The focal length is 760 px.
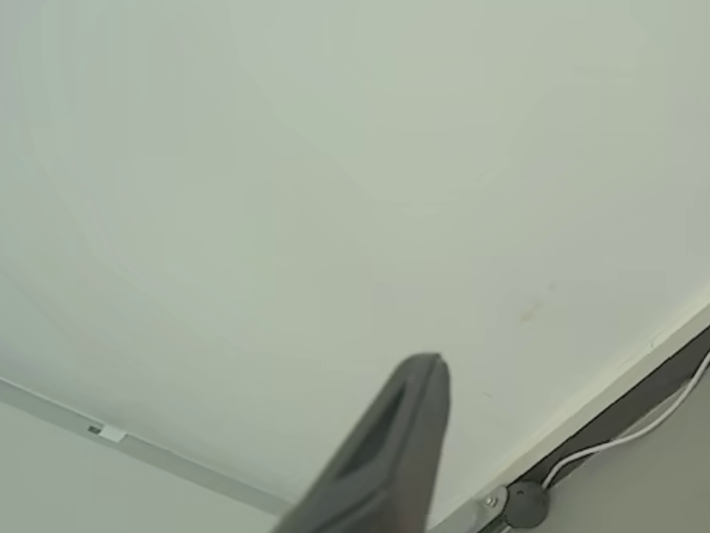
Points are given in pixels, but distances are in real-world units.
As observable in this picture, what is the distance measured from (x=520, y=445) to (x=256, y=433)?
0.953 feet

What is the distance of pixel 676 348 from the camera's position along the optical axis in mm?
717

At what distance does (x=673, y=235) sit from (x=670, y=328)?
11.1cm

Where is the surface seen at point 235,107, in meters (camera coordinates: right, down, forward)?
(-0.090, -0.126, 0.668)

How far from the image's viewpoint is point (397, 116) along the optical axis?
2.126 feet

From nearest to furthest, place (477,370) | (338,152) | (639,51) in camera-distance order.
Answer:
(639,51) < (338,152) < (477,370)

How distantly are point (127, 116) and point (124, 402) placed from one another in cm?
33.1

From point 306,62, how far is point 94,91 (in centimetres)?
17.0

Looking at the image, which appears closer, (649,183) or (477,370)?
(649,183)

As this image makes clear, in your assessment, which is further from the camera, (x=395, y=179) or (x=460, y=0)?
(x=395, y=179)

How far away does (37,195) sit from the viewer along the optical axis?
749 millimetres

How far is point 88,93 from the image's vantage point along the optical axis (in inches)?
26.89

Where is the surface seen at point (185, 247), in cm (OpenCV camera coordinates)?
(-14.5, -1.5, 75.8)

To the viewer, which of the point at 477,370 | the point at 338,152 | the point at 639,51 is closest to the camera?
the point at 639,51

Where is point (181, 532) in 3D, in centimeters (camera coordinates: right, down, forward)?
(-17.5, 27.8, 85.3)

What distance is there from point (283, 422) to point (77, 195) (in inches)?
11.99

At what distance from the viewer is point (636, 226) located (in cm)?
66.3

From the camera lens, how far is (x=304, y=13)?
24.13 inches

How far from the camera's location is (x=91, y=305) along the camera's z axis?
81.3 centimetres

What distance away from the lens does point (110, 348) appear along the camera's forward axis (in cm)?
84.0

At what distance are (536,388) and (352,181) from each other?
0.973 feet

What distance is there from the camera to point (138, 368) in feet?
2.791

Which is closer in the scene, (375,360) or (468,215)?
(468,215)
